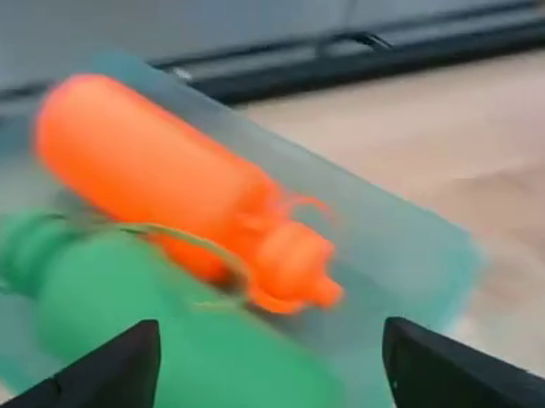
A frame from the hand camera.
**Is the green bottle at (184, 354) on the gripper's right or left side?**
Left

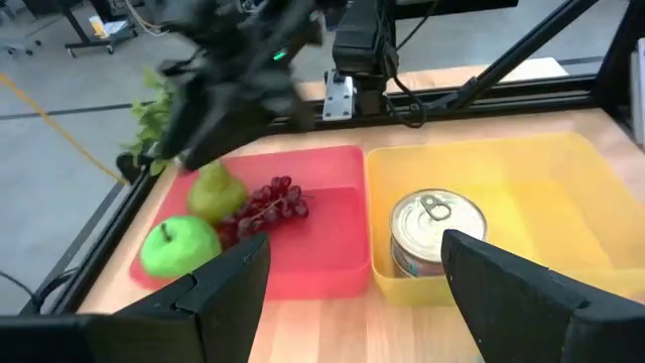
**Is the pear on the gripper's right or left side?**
Left

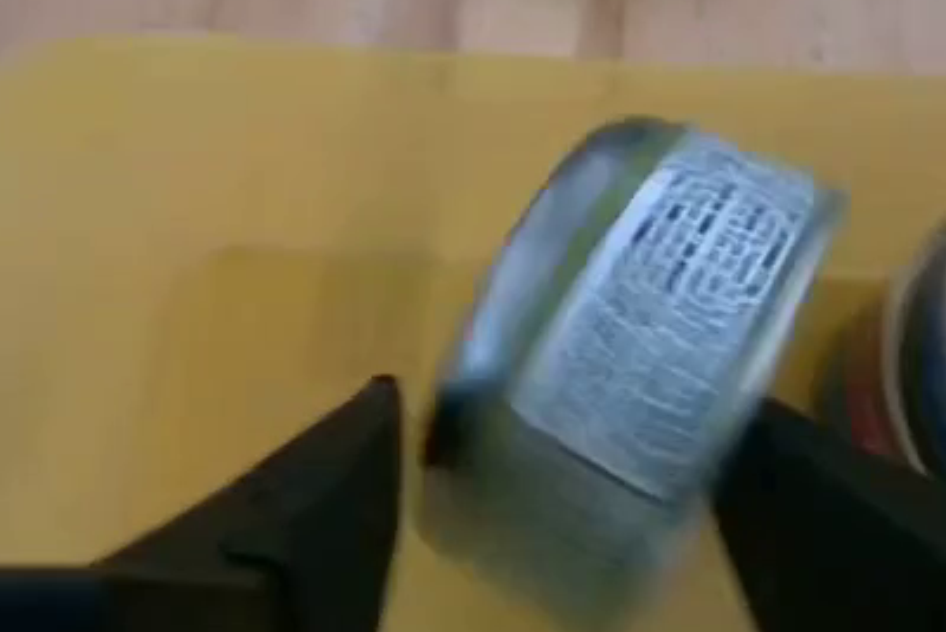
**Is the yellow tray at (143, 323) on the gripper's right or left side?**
Left

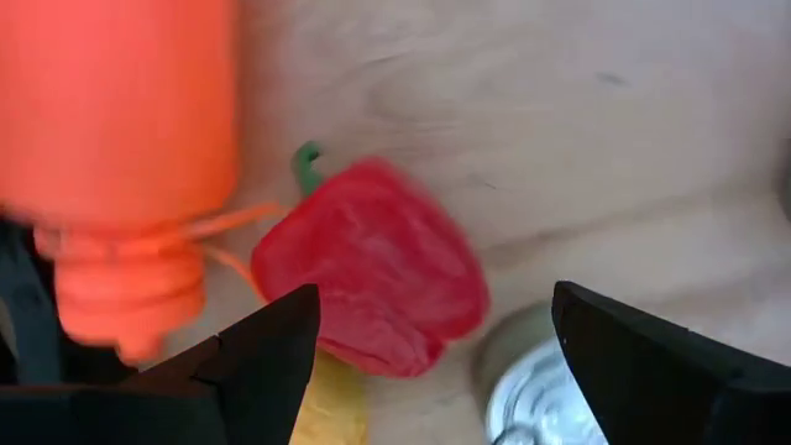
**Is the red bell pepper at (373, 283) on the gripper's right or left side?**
Left

